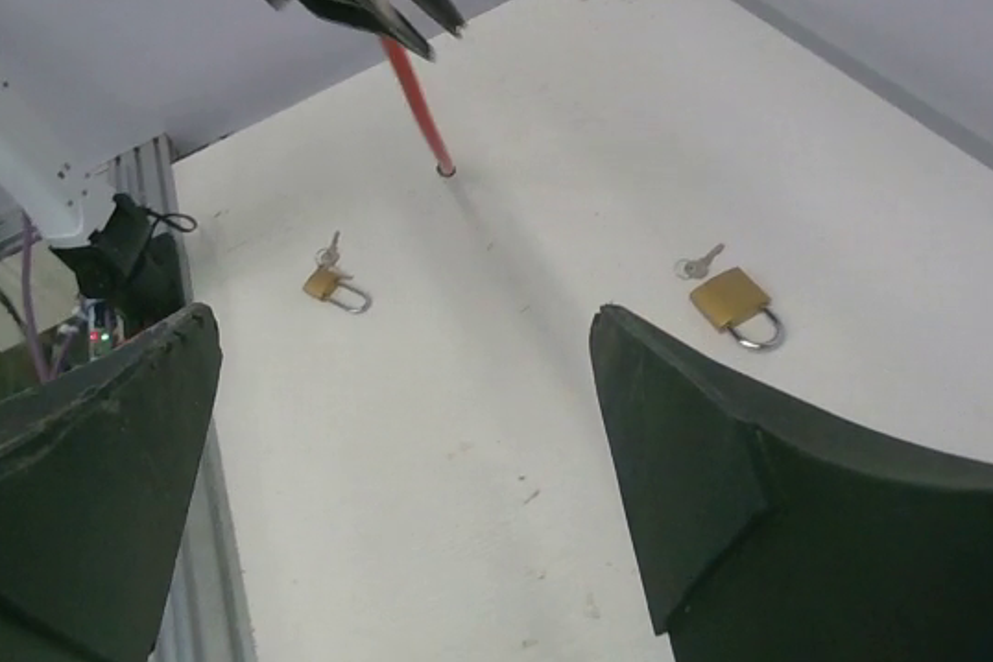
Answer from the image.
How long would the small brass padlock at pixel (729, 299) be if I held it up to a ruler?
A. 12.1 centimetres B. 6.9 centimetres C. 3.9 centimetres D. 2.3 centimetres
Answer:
B
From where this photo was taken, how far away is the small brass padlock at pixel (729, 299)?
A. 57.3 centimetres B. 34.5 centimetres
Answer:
A
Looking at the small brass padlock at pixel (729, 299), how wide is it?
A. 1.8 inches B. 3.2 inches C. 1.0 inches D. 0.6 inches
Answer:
A
